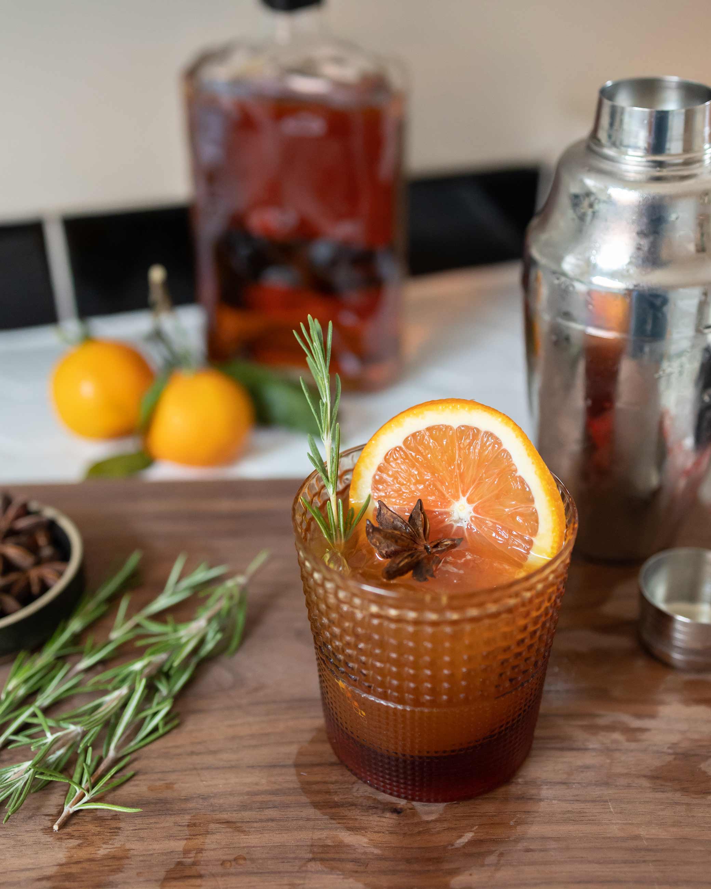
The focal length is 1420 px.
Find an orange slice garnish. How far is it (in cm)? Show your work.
Position in the image: (467, 485)
Edge pixels: (379, 428), (559, 547)
Size in the image = √((559 − 379)² + (547 − 428)²) = 216 px
Physical size ≈ 6.7 cm
Distance = focal length × physical size / size in the image = 1420 × 6.7 / 216 = 44.0 cm
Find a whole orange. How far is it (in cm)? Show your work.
Position in the image: (200, 419)
Edge pixels: (147, 449), (246, 393)
Size in the image = √((246 − 147)² + (449 − 393)²) = 114 px
Physical size ≈ 5.6 cm
Distance = focal length × physical size / size in the image = 1420 × 5.6 / 114 = 69.8 cm
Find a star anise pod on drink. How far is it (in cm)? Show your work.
Position in the image: (407, 543)
Edge pixels: (368, 519), (440, 562)
Size in the image = √((440 − 368)² + (562 − 519)²) = 84 px
Physical size ≈ 2.5 cm
Distance = focal length × physical size / size in the image = 1420 × 2.5 / 84 = 42.3 cm
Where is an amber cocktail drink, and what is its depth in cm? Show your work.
Position in the image: (429, 652)
Edge pixels: (405, 441), (456, 798)
Size in the image = √((456 − 405)² + (798 − 441)²) = 361 px
Physical size ≈ 10.8 cm
Distance = focal length × physical size / size in the image = 1420 × 10.8 / 361 = 42.5 cm
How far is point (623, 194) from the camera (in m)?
0.476
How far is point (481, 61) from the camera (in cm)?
81.5
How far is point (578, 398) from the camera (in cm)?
51.3
